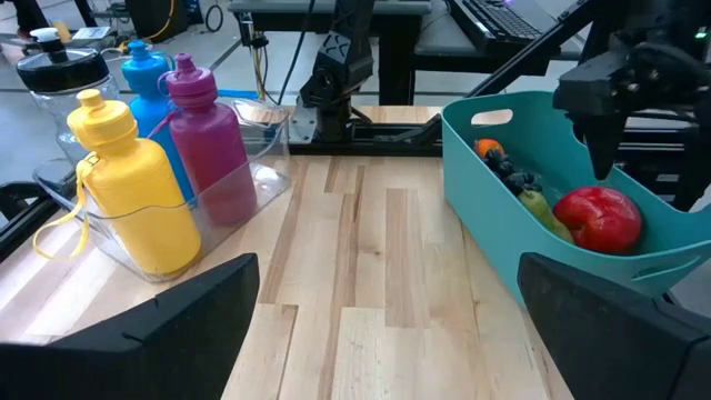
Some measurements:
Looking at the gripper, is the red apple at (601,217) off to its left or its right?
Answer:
Relative to my fingers, the red apple at (601,217) is on my right.
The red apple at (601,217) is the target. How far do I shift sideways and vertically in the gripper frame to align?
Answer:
The in-plane displacement from the gripper axis to the red apple at (601,217) amounts to 23.5 cm to the right and 8.1 cm down.
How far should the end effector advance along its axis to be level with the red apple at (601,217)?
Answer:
In the pointing direction, the distance still to close between the jaws and the red apple at (601,217) is 23.9 cm.
